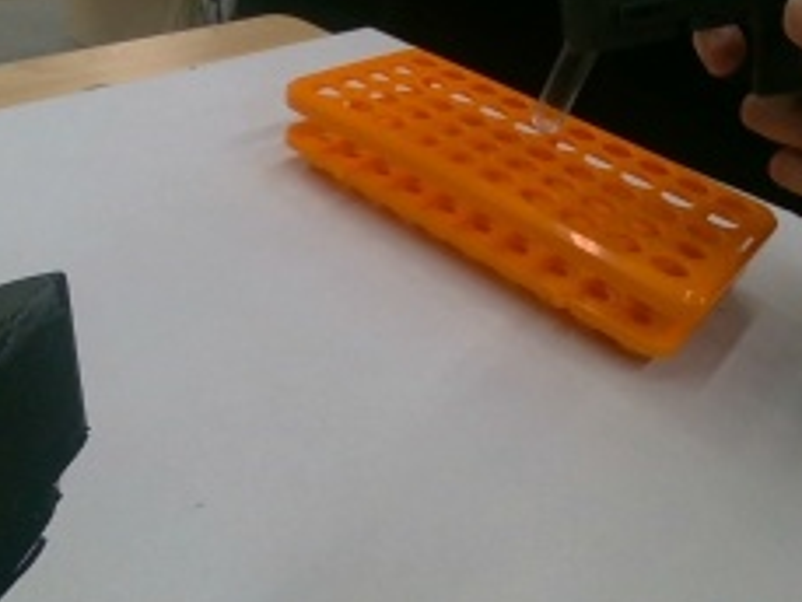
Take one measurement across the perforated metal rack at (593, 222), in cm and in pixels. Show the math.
Real size ≈ 24.4 cm
Edge pixels: (298, 78), (724, 291)
Size in the image = √((724 − 298)² + (291 − 78)²) = 476 px
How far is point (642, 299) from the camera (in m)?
0.321
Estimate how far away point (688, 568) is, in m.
0.262
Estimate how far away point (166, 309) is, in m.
0.323
